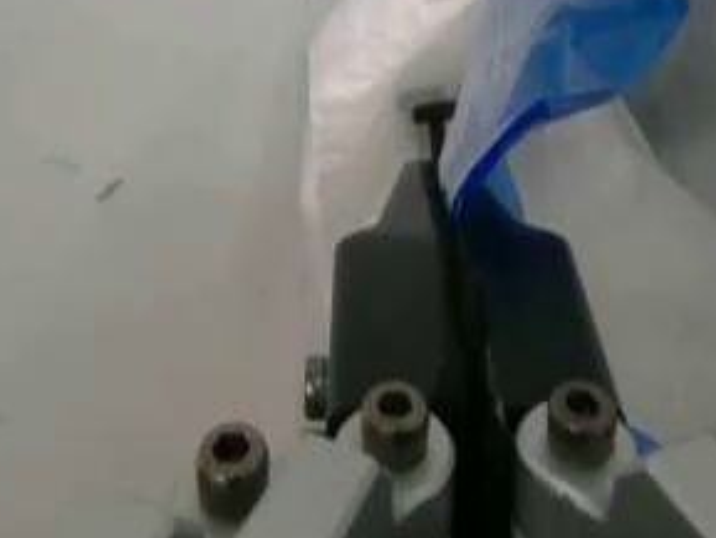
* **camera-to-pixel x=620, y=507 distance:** 8 centimetres
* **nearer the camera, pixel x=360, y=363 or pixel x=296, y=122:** pixel x=360, y=363
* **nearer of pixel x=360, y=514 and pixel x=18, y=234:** pixel x=360, y=514
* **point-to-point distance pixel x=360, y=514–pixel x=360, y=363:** 3 centimetres
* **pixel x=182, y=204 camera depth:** 35 centimetres
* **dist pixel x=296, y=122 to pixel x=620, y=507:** 28 centimetres
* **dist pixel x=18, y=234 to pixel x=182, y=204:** 7 centimetres
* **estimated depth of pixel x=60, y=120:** 32 centimetres
